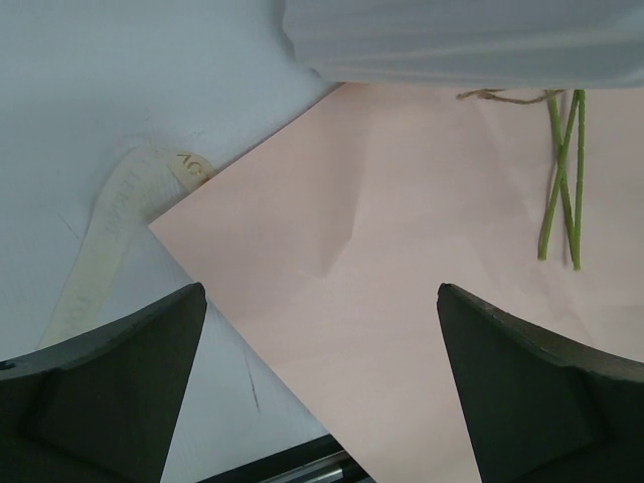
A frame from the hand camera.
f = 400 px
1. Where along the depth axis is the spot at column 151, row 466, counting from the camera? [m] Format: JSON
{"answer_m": 0.104}
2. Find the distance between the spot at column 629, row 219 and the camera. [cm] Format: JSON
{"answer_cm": 40.7}
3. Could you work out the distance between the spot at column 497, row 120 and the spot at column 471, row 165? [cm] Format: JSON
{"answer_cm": 4.5}
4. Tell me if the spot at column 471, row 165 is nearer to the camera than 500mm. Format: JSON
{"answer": true}
